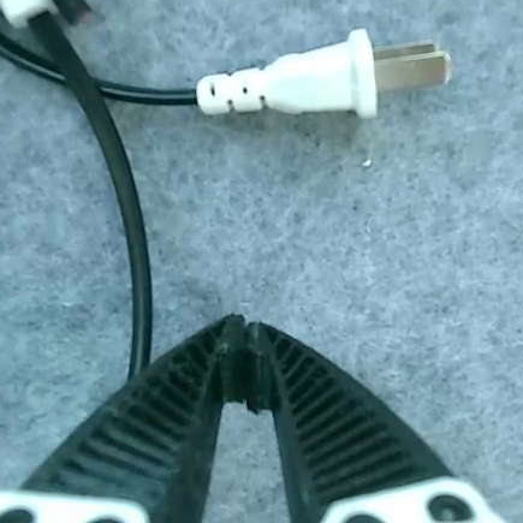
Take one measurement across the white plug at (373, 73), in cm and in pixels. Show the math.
True size ≈ 4.6 cm
Opposite edges: (241, 70), (450, 75)
Apparent size = √((450 - 241)² + (75 - 70)²) = 209 px
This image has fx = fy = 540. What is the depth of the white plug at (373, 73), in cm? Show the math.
Depth = focal length × true size / apparent size = 540 × 4.6 / 209 = 11.9 cm
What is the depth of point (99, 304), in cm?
14.2
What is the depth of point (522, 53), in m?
0.134
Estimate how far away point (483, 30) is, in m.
0.133
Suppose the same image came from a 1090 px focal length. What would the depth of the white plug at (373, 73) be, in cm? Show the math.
Depth = focal length × true size / apparent size = 1090 × 4.6 / 209 = 24.0 cm
